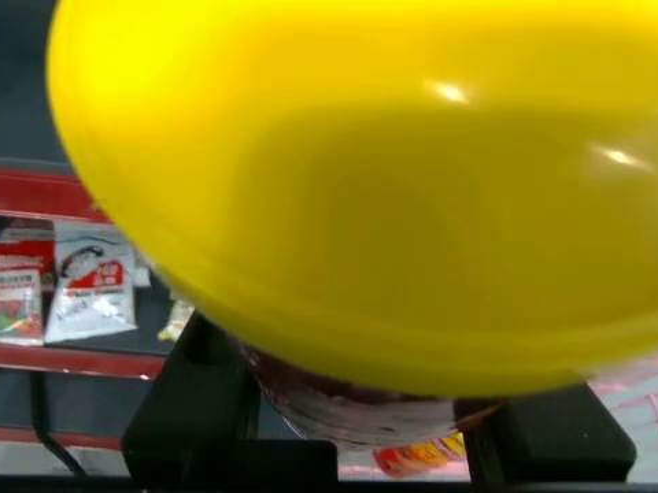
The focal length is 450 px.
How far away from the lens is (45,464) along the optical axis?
0.998 m

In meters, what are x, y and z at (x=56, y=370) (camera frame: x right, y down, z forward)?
(-0.435, 0.199, 0.707)

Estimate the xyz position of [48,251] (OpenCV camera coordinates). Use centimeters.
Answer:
(-46.3, 0.8, 73.2)

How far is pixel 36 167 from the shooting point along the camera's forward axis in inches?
13.95

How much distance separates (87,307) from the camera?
704mm

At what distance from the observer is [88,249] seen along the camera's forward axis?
73.5 cm

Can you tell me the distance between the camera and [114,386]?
1.032m

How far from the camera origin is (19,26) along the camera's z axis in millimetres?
470

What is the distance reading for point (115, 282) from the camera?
719 millimetres

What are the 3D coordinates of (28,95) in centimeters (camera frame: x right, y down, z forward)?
(-27.7, -14.0, 40.7)

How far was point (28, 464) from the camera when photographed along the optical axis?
99.5cm

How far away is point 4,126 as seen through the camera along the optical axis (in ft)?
1.241
